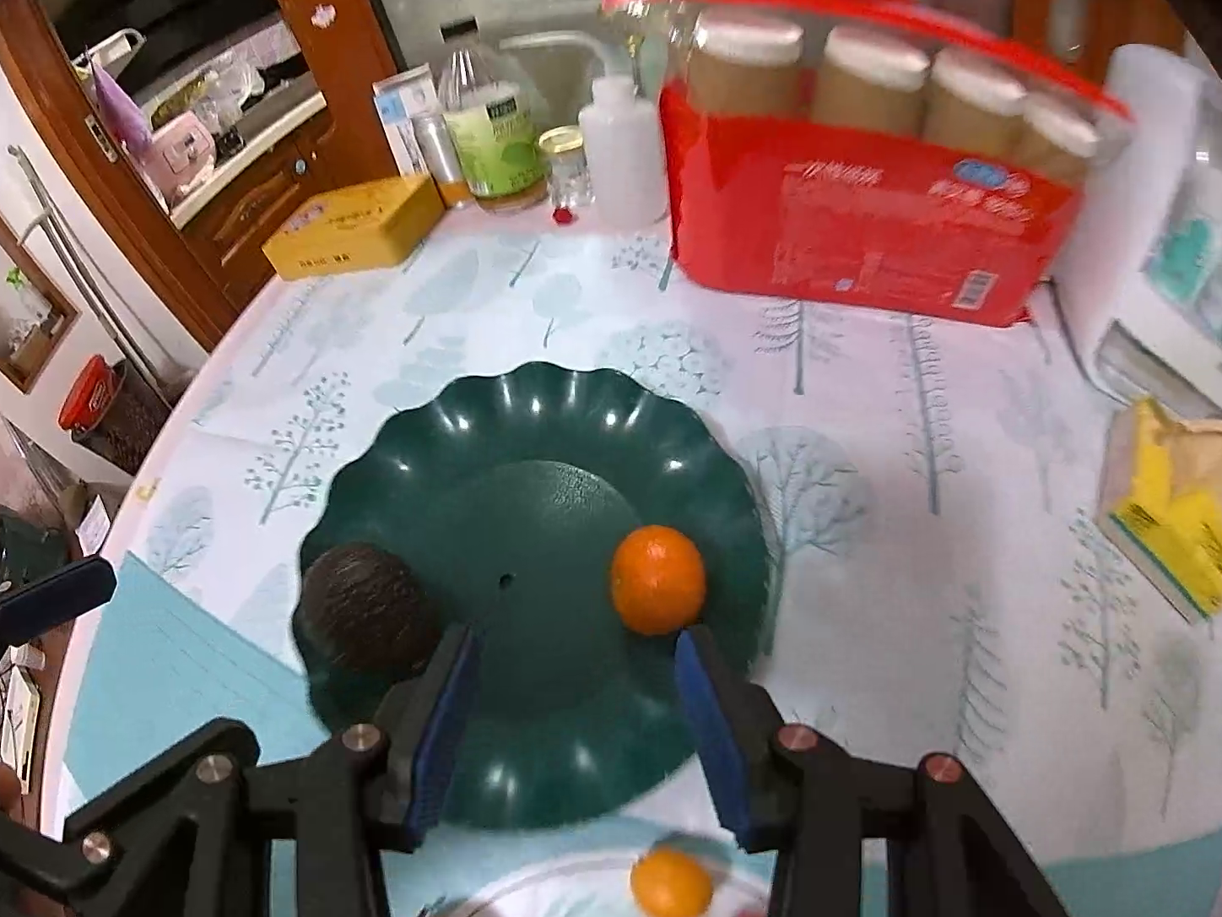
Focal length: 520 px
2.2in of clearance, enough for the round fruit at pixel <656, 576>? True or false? True
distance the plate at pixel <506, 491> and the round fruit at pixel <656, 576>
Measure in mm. 106mm
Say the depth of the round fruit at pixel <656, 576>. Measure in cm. 20.5cm
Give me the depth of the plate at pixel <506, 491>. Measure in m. 0.276m
